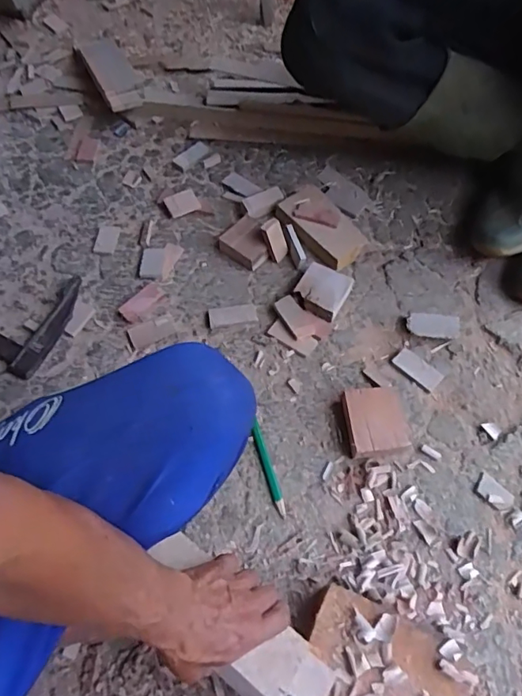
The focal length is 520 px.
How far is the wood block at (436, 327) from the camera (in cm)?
78.6
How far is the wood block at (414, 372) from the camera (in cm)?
77.2
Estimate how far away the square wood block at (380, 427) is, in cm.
69.9
